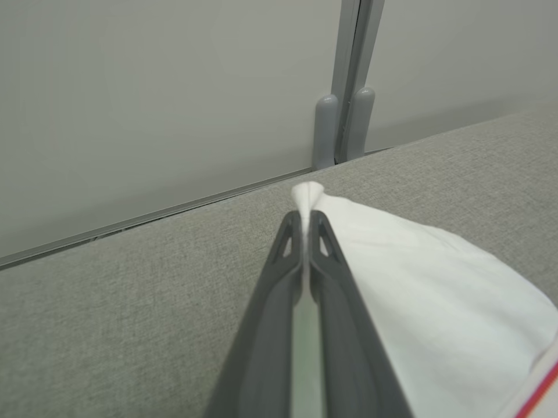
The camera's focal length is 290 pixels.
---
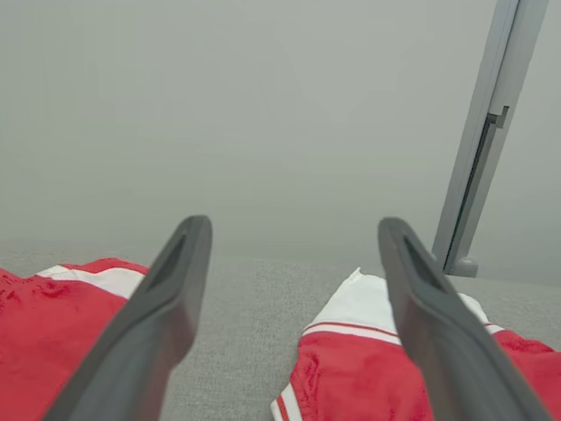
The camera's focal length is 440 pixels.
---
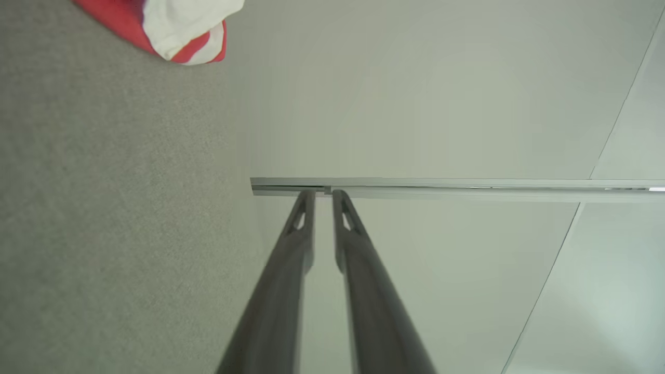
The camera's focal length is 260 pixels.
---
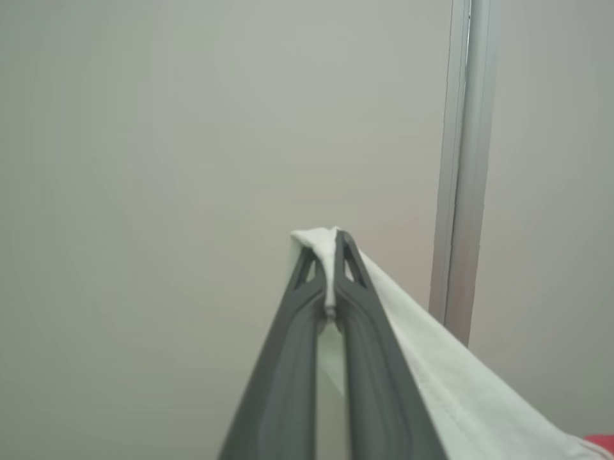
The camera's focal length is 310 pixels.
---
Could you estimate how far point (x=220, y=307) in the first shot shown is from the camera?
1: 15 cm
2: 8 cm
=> 1
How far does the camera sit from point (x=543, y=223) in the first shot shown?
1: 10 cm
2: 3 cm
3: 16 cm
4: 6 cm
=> 3
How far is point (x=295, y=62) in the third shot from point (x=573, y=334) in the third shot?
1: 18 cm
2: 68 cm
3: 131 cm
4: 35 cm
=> 3
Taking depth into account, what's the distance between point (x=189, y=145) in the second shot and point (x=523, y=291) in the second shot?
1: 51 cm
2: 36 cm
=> 1
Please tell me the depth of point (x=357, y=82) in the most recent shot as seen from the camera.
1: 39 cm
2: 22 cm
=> 1
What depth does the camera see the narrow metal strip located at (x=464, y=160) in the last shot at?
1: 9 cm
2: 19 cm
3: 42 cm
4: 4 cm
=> 3
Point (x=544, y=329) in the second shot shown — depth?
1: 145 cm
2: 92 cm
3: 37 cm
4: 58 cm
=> 3
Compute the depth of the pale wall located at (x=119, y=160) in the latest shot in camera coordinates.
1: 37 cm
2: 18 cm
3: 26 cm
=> 1
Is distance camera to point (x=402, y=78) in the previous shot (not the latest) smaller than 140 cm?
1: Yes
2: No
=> 1
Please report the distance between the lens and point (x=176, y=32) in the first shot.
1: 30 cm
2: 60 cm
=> 1
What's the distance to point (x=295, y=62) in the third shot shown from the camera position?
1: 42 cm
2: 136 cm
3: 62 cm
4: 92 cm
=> 3
